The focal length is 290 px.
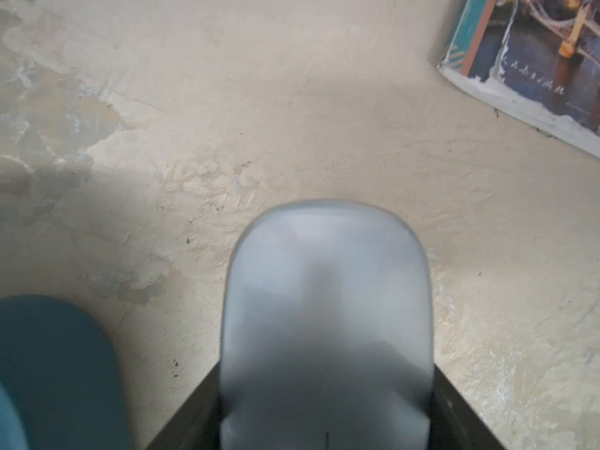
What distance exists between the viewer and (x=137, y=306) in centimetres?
16.6

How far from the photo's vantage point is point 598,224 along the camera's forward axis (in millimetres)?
156

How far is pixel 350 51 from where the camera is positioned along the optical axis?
15.8 cm

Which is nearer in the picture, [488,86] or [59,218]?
[488,86]

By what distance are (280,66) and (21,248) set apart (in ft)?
0.531

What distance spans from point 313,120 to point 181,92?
0.237ft

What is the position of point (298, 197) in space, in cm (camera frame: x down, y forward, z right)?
(-1.4, 16.1, 0.0)

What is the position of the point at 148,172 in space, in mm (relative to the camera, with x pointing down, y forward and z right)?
(-26, 164, -79)

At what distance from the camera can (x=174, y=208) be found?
0.538 feet

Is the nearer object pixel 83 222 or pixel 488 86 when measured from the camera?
pixel 488 86

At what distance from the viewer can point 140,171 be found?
0.164 m

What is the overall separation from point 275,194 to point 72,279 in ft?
0.369

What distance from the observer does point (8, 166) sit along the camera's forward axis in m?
0.166

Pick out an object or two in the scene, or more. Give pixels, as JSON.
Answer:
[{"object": "pale mouse", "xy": [326, 298]}]

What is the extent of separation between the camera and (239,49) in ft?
0.527

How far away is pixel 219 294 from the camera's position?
165mm

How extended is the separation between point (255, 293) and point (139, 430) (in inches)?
5.75
